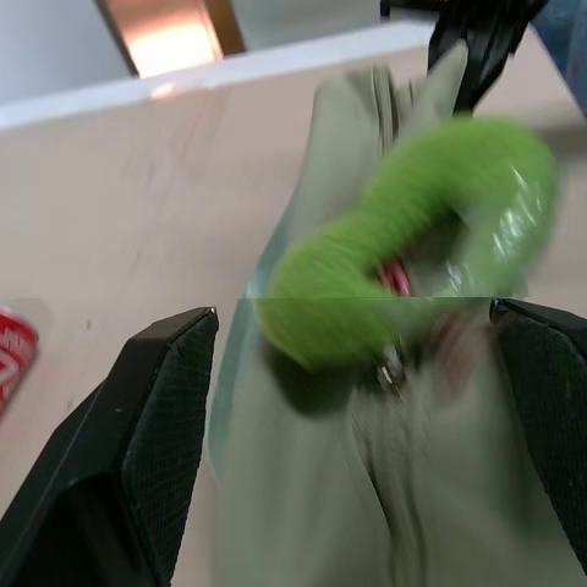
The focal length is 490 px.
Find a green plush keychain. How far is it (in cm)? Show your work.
Position in the image: (482, 170)
Endpoints: (258, 310), (555, 171)
Span in the image = √((555 - 258)² + (310 - 171)²) = 328 px
Real span ≈ 7.2 cm
Distance from the camera = focal length · real span / span in the image = 490 · 7.2 / 328 = 10.8 cm
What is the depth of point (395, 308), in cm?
10.0
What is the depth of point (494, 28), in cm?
23.4
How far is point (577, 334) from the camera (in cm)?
7.5
